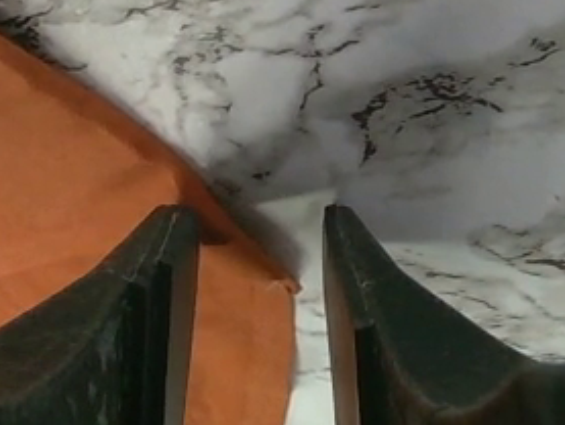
The spot at pixel (23,158) sits 159 mm from the camera.
The spot at pixel (225,205) has a depth from the camera of 159 mm.
Measured in 3D, the distance from the spot at pixel (225,205) to the spot at pixel (384,366) is 84 mm.
The camera sees the spot at pixel (384,366) at a depth of 78 mm.
Looking through the camera, the spot at pixel (15,150) is about 159 mm away.
Of the spot at pixel (168,370) and the spot at pixel (455,282), the one with the larger depth is the spot at pixel (455,282).
